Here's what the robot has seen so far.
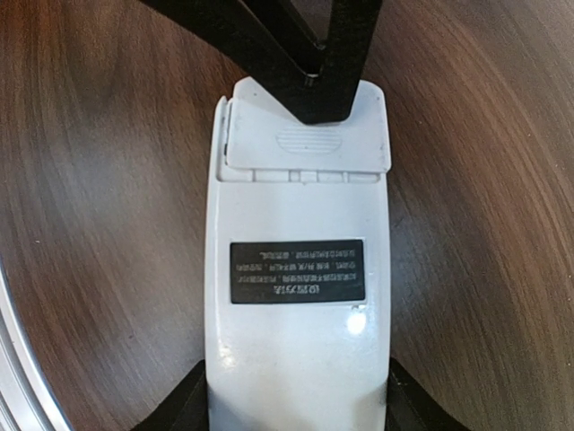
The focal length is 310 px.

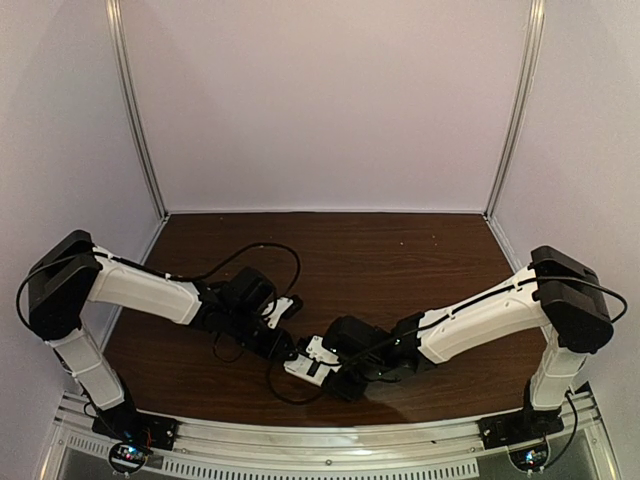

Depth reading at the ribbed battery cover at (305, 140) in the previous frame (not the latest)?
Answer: The camera is 8.7 cm from the ribbed battery cover at (305, 140) in the previous frame (not the latest).
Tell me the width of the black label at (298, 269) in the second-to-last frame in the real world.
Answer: Around 1.7 cm, I'd say.
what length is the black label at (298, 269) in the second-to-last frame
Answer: Best guess, 3.7 cm.
